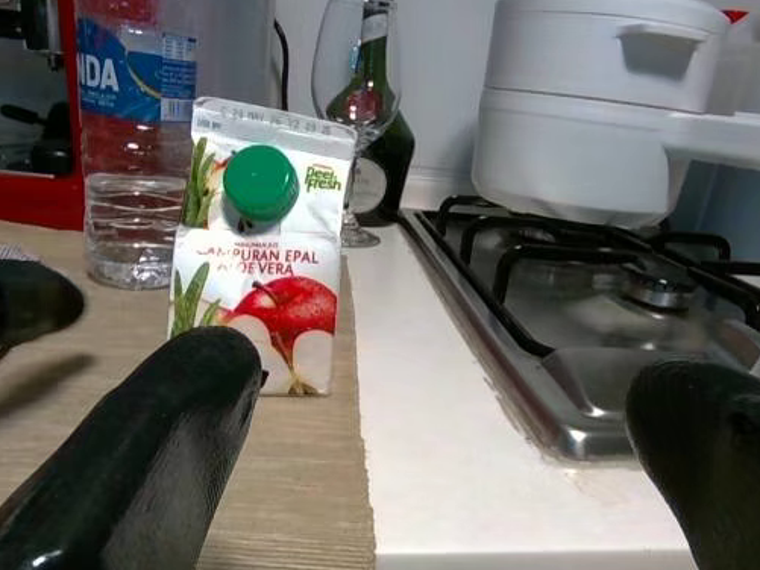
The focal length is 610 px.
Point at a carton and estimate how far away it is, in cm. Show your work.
Pixel: (263, 253)
Opposite edges: (176, 238), (340, 256)
Size in pixels = √((340 - 176)² + (256 - 238)²) = 165 px
True size ≈ 6.3 cm
Distance = focal length · true size / size in pixels = 610 · 6.3 / 165 = 23.3 cm
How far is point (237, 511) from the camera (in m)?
0.179
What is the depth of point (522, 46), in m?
0.461
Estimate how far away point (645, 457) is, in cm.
9.8
